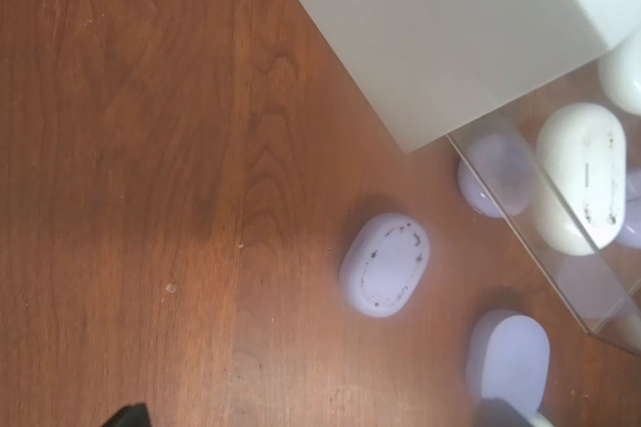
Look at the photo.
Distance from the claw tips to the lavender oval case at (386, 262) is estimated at 11.8cm.
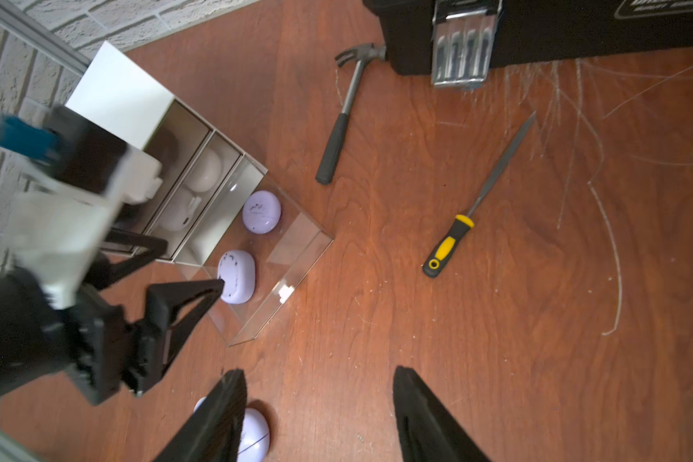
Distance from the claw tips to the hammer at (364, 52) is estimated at 33.9cm.
